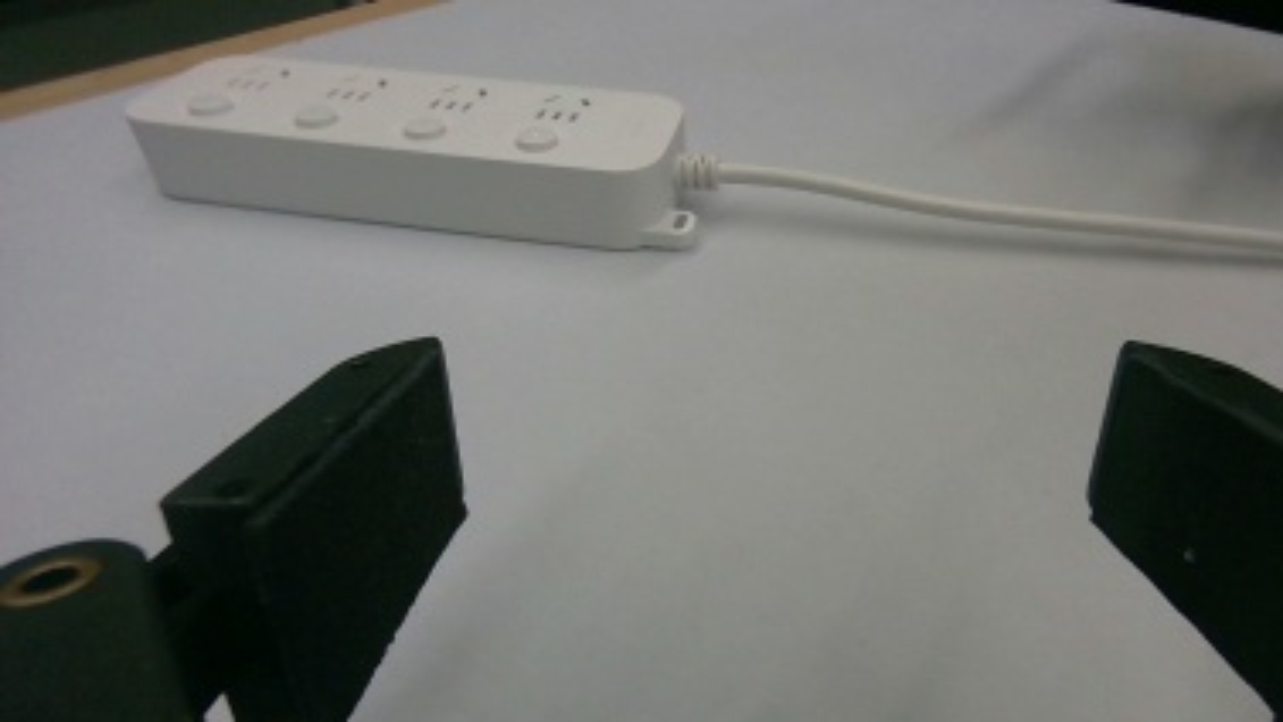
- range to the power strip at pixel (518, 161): 251 millimeters
